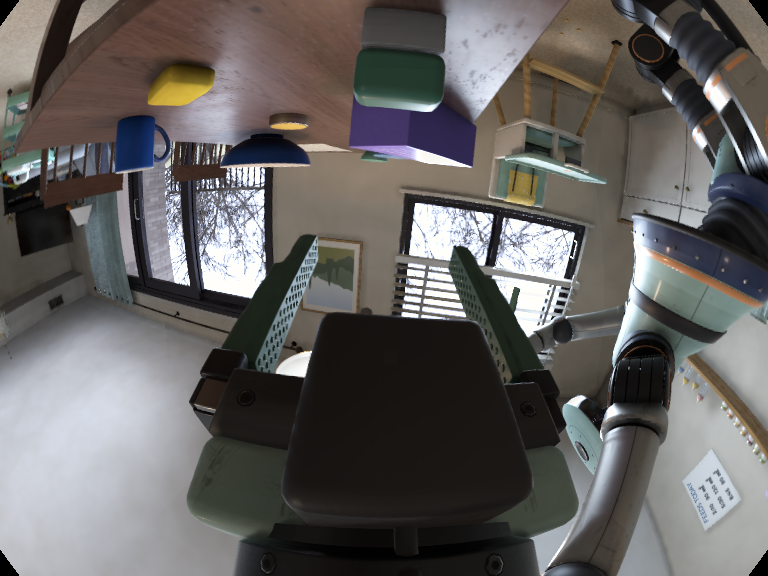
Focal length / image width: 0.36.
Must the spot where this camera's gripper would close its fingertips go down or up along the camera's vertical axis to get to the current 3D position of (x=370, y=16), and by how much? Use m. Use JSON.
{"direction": "up", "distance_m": 0.157}

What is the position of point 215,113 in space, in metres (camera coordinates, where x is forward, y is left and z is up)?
(0.385, 0.315, 0.326)

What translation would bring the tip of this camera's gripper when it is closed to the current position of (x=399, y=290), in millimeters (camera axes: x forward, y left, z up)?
(1858, -112, -40)

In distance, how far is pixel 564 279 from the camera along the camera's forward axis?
5.488 feet

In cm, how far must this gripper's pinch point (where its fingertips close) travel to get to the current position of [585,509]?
33.0

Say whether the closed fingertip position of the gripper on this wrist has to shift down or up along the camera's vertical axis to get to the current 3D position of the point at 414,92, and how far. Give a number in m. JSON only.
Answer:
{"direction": "up", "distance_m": 0.101}

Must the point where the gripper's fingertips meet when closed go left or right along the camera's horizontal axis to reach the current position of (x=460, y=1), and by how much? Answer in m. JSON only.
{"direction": "right", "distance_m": 0.047}

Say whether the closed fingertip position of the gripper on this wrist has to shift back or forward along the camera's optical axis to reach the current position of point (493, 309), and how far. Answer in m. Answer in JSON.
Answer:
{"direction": "back", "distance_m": 0.057}

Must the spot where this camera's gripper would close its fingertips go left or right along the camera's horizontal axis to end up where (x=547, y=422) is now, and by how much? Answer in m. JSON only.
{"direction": "right", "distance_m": 0.039}

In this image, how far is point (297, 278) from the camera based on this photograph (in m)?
0.122

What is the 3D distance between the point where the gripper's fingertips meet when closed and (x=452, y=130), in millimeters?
332

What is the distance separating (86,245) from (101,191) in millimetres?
3901

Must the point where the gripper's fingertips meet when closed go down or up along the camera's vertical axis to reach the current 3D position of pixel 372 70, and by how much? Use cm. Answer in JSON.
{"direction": "up", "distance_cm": 11.4}

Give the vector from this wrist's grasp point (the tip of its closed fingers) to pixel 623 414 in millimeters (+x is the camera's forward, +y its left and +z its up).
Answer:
(59, -290, -175)

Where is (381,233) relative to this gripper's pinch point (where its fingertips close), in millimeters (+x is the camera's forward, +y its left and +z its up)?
(1635, 17, 334)

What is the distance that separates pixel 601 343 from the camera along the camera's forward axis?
1.814m

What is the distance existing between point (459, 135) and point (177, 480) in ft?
6.746

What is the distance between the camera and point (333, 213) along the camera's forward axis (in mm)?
1801

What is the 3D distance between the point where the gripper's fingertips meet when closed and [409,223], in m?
1.744

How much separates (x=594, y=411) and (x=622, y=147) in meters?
1.909
